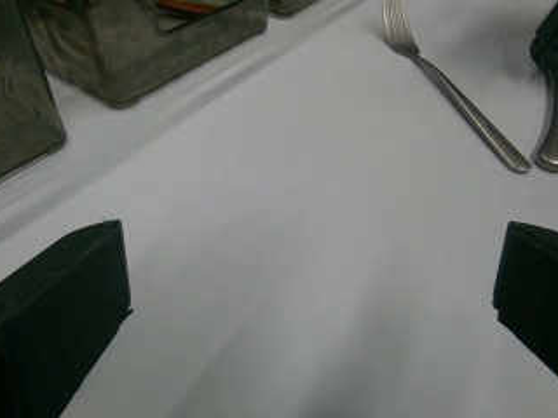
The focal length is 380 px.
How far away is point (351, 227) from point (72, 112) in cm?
16.4

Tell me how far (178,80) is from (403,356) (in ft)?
0.657

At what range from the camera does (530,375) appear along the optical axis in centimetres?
13.6

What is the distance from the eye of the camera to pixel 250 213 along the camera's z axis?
17.3 cm

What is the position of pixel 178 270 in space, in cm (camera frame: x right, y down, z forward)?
(-4.0, 2.5, 15.0)

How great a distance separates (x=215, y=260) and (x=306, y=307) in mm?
41

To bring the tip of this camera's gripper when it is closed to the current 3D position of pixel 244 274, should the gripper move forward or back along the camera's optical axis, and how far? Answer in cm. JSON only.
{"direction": "forward", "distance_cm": 3.9}

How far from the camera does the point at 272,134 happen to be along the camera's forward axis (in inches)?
8.34

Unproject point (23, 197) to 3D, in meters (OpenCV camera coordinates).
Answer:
(-0.113, -0.005, 0.166)

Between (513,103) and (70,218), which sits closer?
(70,218)

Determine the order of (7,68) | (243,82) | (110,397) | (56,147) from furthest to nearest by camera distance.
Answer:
1. (243,82)
2. (56,147)
3. (7,68)
4. (110,397)

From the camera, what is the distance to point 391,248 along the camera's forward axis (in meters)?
0.168

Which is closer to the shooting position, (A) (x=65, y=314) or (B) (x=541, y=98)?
(A) (x=65, y=314)

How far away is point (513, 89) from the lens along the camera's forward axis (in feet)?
0.896

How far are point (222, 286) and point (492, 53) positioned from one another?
0.301m

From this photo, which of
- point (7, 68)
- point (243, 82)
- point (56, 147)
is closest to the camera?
point (7, 68)

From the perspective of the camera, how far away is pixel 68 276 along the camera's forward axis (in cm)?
6.7

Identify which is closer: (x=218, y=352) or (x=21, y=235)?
(x=218, y=352)

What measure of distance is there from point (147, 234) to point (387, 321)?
0.342 feet

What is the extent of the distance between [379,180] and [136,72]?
0.473 feet

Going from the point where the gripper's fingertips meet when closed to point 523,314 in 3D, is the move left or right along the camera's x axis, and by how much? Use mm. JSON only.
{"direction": "right", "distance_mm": 41}

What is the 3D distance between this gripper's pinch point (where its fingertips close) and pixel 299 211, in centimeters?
6.4

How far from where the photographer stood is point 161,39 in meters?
0.211

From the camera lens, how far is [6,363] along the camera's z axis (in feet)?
0.180

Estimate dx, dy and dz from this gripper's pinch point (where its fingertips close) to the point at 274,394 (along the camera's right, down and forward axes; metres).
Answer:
(-0.011, 0.054, 0.010)

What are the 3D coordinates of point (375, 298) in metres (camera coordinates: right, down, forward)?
(0.039, 0.036, 0.151)

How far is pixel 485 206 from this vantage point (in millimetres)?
192
